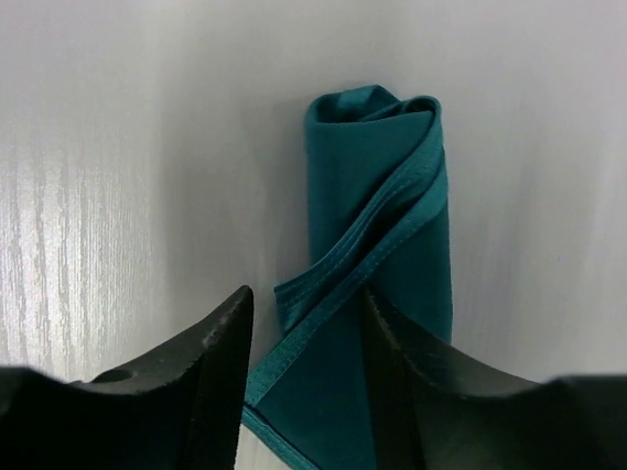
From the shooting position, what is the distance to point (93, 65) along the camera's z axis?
4.88 inches

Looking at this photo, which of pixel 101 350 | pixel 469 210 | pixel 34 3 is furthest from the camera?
pixel 469 210

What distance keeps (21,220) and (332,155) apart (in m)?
0.095

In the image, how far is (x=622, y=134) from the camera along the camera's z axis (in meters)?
0.193

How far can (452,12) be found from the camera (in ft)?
0.513

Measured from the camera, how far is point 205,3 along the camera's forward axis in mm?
130

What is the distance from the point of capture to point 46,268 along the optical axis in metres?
0.130

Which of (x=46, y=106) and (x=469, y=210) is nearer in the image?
(x=46, y=106)

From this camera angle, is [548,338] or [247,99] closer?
[247,99]

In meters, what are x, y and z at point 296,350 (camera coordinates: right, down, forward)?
(-0.006, 0.039, 0.147)

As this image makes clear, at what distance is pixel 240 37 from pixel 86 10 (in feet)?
0.145

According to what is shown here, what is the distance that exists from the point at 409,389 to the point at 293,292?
70 millimetres

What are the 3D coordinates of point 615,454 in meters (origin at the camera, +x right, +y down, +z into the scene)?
(0.022, 0.016, 0.032)

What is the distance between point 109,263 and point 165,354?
6.1cm

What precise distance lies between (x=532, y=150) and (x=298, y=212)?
0.103 meters

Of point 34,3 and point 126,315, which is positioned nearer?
point 34,3

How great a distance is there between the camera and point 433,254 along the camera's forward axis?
5.69 inches

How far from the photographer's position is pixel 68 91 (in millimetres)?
123

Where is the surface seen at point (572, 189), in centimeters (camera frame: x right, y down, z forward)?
(11.4, -2.0, 19.0)

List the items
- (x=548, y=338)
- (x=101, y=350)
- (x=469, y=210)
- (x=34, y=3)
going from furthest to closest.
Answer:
(x=548, y=338) > (x=469, y=210) > (x=101, y=350) > (x=34, y=3)

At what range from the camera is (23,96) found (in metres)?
0.120

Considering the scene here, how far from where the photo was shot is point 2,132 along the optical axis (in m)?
0.120
